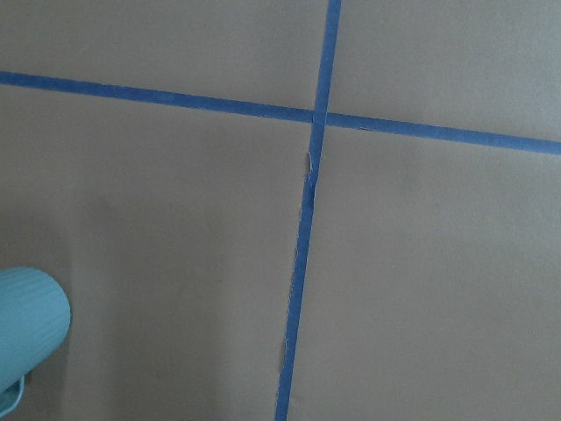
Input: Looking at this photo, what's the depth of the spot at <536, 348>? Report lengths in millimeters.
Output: 327 millimetres
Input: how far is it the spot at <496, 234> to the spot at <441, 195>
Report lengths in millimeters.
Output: 55 millimetres
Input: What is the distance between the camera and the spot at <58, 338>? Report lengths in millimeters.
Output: 302 millimetres
